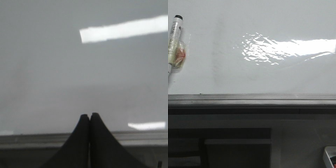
How far in front of the end effector tip, along its axis, is the board at (82, 77)?
12.4 cm.
